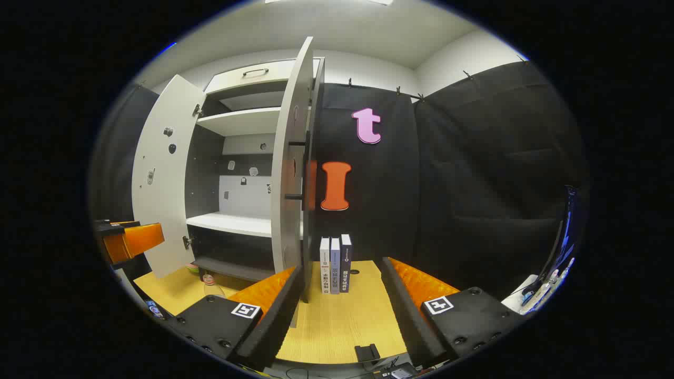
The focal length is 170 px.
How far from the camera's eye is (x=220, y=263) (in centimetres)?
48.4

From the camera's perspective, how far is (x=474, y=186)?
63.1cm

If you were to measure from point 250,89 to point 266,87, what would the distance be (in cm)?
7.4

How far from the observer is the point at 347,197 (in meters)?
0.921

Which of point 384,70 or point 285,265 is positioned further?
point 384,70

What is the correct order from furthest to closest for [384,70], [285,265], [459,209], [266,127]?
[384,70], [459,209], [266,127], [285,265]

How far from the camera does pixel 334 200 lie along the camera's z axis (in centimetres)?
90.8

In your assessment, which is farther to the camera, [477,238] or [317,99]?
[477,238]

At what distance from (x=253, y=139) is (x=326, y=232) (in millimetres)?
675

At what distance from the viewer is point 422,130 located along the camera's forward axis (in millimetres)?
936

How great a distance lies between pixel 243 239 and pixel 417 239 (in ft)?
3.369

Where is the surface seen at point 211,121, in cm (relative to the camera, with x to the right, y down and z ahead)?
(-48.8, -31.8, 45.1)

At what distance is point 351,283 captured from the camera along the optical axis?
65.2 centimetres

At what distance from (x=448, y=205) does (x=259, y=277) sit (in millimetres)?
959

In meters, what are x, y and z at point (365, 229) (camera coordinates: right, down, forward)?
(0.160, 0.233, 0.926)

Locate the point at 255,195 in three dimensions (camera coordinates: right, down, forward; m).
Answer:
(-0.368, 0.006, 0.689)

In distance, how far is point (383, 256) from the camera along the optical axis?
932 mm

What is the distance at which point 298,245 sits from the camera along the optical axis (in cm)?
41.1

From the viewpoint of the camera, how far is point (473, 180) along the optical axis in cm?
63.6

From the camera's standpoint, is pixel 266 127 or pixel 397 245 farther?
pixel 397 245

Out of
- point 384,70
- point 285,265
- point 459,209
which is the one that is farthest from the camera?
point 384,70

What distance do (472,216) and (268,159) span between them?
3.360ft

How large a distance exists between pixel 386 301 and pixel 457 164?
0.830 metres
